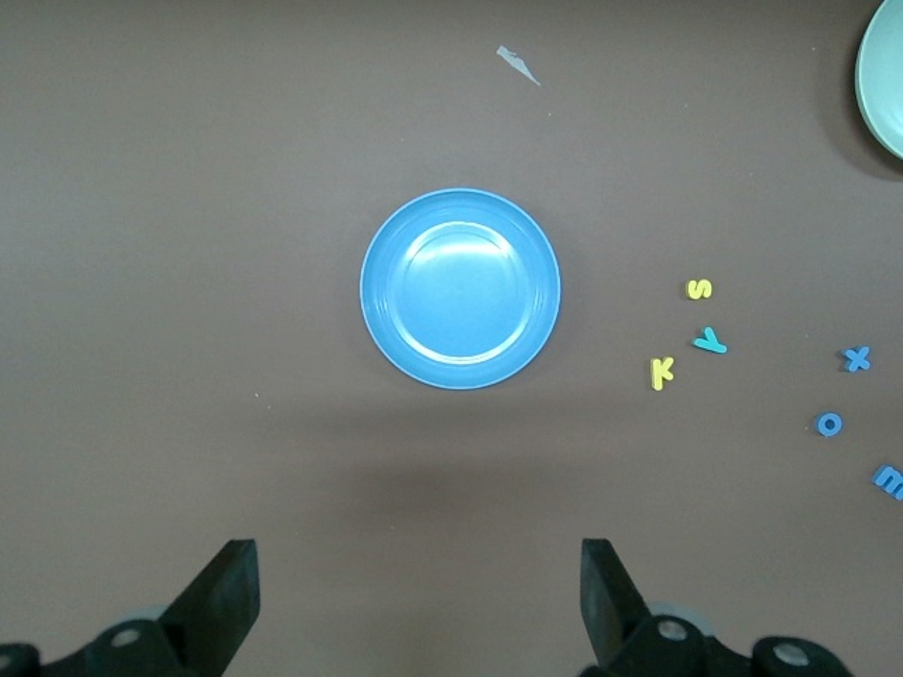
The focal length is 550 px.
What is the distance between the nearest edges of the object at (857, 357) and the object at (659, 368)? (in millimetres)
180
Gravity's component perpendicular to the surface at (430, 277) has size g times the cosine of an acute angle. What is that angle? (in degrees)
3
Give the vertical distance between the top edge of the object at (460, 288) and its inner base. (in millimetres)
16
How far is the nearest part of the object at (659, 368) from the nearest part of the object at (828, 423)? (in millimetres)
161
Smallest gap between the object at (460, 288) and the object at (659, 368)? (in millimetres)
115
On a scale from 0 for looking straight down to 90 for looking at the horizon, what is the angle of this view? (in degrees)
5
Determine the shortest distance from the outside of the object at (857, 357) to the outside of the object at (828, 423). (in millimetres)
46
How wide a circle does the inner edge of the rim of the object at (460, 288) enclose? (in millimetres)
183
